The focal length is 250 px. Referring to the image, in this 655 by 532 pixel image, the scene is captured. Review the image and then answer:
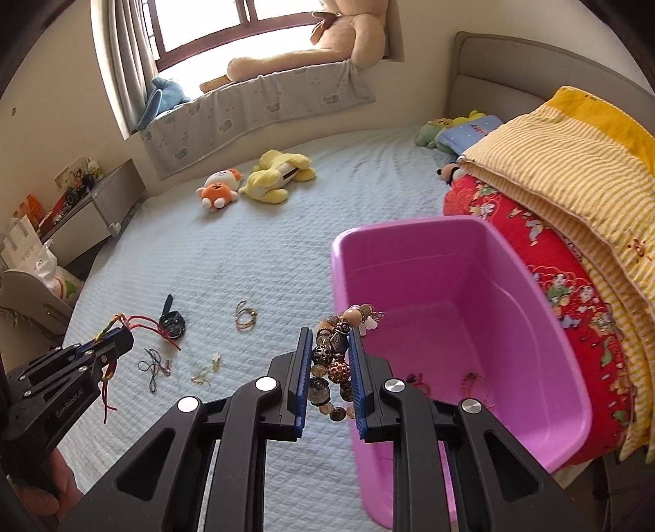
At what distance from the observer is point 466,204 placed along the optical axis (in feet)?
1.424

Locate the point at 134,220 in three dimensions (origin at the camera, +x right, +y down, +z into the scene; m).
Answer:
(-0.928, -0.283, 0.913)

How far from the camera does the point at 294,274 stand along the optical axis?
55.2 centimetres

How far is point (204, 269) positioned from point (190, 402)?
2.035ft

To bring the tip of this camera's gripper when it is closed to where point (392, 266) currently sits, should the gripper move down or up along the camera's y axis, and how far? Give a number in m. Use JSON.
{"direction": "up", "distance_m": 0.057}

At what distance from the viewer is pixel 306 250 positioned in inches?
23.62

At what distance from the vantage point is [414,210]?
652 millimetres

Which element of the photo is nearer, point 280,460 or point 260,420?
point 260,420

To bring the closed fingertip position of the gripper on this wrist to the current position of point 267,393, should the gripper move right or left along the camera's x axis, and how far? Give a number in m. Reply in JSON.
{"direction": "left", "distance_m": 0.021}

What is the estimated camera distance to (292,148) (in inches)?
42.79

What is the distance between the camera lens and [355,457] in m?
0.162

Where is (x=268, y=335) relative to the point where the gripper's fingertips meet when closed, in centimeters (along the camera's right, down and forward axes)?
(-11.6, 7.0, 32.9)

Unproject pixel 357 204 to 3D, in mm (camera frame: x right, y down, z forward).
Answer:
(81, -216, 701)

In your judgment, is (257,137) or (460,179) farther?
(257,137)

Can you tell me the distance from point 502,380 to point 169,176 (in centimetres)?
148.8

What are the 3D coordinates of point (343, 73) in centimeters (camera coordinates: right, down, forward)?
(6.6, -97.3, 88.9)

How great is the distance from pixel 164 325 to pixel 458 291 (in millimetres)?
596

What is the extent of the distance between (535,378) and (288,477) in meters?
0.372

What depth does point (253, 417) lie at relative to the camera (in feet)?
0.199

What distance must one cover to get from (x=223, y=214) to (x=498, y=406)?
89.2 centimetres

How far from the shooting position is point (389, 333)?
16.91 inches

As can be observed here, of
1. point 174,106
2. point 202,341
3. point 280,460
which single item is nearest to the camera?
point 280,460

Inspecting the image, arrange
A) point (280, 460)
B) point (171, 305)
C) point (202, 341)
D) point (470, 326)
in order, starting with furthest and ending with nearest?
point (171, 305) → point (202, 341) → point (470, 326) → point (280, 460)

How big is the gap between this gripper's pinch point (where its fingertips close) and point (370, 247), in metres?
0.245

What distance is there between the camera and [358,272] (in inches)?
14.87

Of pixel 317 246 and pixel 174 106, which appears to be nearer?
pixel 317 246

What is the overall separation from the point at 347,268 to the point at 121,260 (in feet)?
2.964
